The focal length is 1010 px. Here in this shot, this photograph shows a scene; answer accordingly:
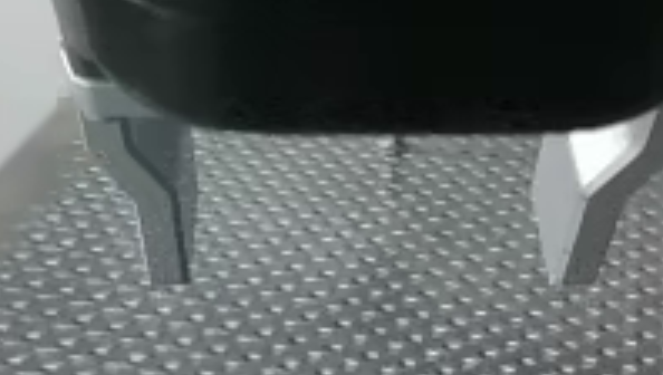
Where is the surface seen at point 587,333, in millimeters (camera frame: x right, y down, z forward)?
(140, 80, 562)

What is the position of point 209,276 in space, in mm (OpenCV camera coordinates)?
(-71, 52, 590)

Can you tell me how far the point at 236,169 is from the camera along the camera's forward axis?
2.244ft

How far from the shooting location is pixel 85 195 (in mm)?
654

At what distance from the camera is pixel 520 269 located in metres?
0.605

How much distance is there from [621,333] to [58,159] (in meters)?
0.380

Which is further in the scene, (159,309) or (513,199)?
(513,199)

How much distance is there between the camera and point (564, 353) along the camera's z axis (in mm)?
547

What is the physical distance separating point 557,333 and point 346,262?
0.128 metres

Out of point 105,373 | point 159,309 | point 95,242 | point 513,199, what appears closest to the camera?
point 105,373

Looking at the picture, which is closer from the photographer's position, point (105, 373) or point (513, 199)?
point (105, 373)

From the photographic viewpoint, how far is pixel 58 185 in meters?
0.662

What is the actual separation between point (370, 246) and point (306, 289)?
0.057m

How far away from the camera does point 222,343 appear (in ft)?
1.788

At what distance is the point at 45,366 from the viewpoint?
527 mm

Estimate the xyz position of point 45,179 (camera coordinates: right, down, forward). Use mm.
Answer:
(-189, -6, 667)

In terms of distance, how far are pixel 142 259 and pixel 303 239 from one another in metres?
0.098

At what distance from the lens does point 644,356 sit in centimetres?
54.7

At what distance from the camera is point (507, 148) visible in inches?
28.15

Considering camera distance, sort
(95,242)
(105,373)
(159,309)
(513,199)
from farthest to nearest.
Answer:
(513,199) > (95,242) > (159,309) > (105,373)

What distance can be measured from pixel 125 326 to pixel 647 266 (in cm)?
30.8

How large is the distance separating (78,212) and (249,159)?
123 millimetres
